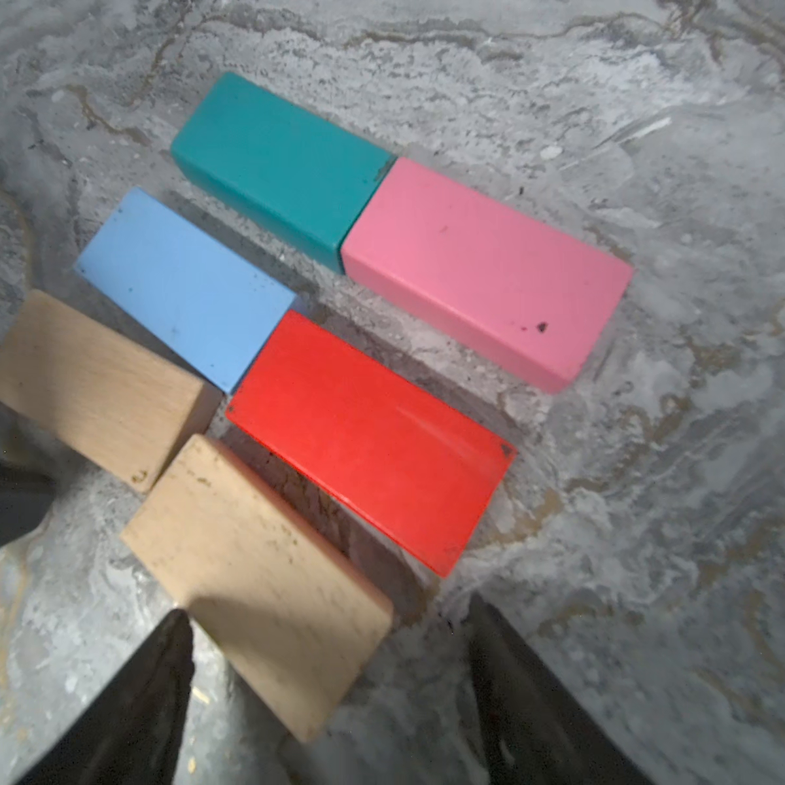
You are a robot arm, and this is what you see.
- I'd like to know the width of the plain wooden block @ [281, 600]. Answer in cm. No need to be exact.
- To fit around the plain wooden block @ [281, 600], the fingers should spread 3 cm.
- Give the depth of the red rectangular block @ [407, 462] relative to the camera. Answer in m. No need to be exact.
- The camera is separated from the red rectangular block @ [407, 462] by 0.09 m.
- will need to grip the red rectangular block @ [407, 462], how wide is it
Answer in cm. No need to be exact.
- The real-world width of the red rectangular block @ [407, 462] is close to 3 cm.
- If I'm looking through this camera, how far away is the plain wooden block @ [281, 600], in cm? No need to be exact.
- From the lens, the plain wooden block @ [281, 600] is about 9 cm away.
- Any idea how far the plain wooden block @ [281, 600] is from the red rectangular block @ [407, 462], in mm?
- The distance separating the plain wooden block @ [281, 600] and the red rectangular block @ [407, 462] is roughly 37 mm.
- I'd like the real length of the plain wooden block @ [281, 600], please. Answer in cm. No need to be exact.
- The longest measurement of the plain wooden block @ [281, 600] is around 6 cm.
